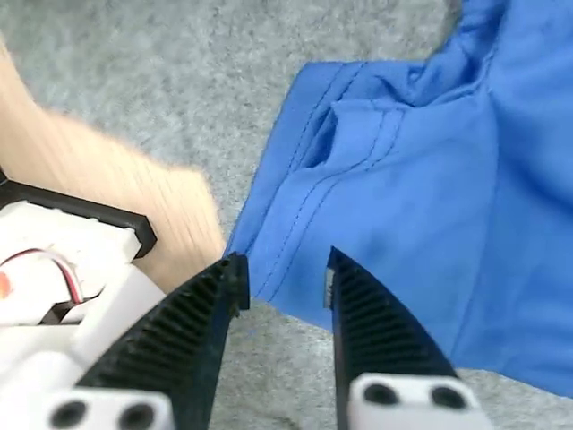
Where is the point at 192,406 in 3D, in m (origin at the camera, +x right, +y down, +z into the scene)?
(-0.018, 0.040, 0.083)

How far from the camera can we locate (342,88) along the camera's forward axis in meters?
0.14

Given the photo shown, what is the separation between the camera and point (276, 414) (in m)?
0.24

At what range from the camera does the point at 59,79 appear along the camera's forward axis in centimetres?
15.1

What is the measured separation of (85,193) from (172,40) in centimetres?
7.7

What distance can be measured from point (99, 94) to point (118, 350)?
0.10m

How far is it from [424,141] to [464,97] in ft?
0.06

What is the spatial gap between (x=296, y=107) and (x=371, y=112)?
0.03 metres

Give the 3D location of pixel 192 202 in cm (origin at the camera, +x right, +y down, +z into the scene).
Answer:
(-3.8, -0.3, 17.4)

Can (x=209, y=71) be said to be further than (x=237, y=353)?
No

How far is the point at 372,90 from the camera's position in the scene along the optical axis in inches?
5.67

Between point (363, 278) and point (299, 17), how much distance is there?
88 millimetres

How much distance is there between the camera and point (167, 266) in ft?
0.63

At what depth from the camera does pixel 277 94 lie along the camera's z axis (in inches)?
5.88

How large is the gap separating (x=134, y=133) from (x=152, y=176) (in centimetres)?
1.9

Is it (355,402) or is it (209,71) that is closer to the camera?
(355,402)

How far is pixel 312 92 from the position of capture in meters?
0.15

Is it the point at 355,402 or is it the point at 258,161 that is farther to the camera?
the point at 258,161

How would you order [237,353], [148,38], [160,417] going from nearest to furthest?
[160,417] < [148,38] < [237,353]

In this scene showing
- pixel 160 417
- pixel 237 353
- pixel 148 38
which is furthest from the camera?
pixel 237 353

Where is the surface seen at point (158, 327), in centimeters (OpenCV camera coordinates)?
(-2.9, 2.8, 9.6)

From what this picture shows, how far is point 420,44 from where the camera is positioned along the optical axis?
0.14m

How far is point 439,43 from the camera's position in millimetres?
137
